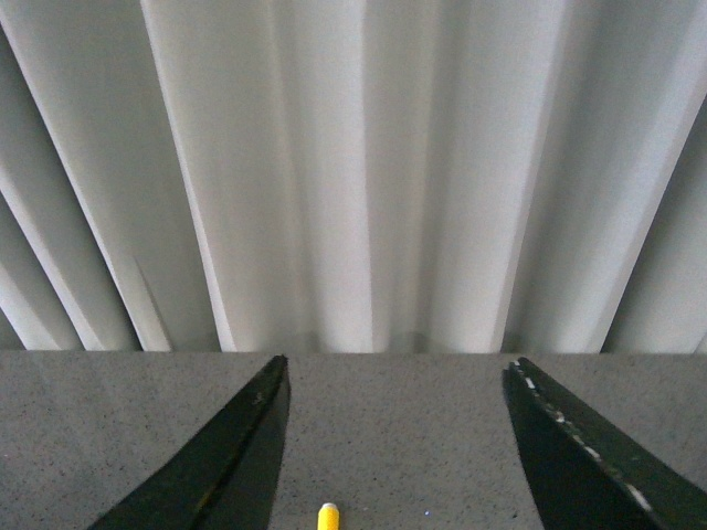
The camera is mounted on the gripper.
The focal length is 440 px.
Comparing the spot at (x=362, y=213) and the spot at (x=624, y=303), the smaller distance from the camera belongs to the spot at (x=362, y=213).
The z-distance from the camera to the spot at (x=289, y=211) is 48.2 centimeters.
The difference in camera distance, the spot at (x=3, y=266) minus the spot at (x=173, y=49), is 11.0 centimeters.
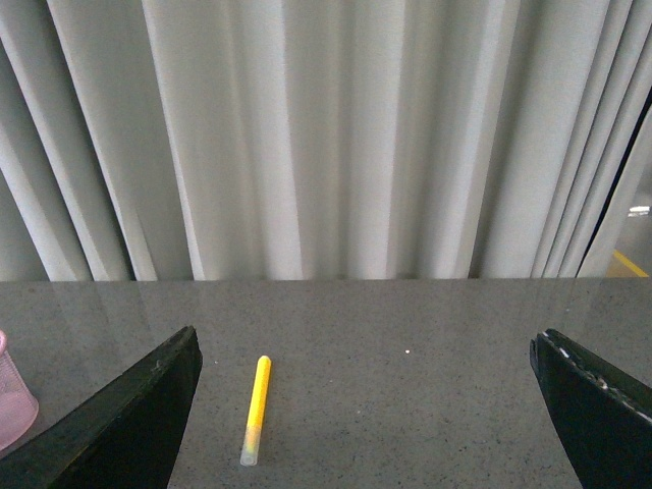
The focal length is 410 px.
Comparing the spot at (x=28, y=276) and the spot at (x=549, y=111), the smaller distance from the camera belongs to the spot at (x=549, y=111).
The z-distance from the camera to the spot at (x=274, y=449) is 40.1 centimeters.
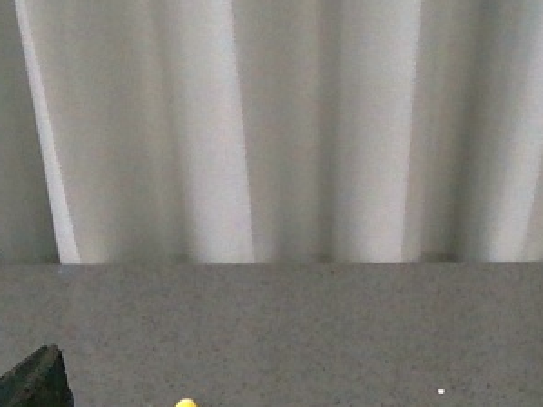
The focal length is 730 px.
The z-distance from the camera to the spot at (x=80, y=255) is 68.8 centimeters.
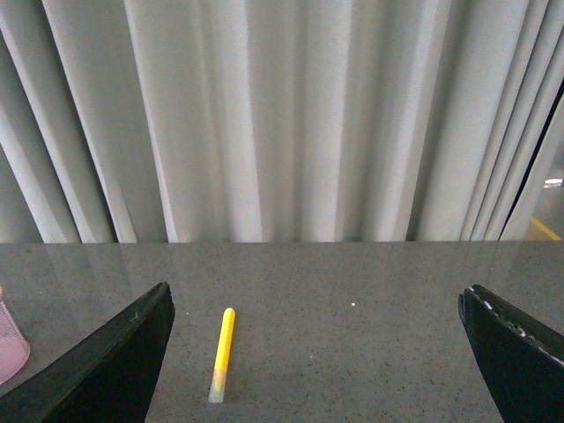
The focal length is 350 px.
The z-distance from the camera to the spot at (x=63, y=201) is 65.1 centimeters.
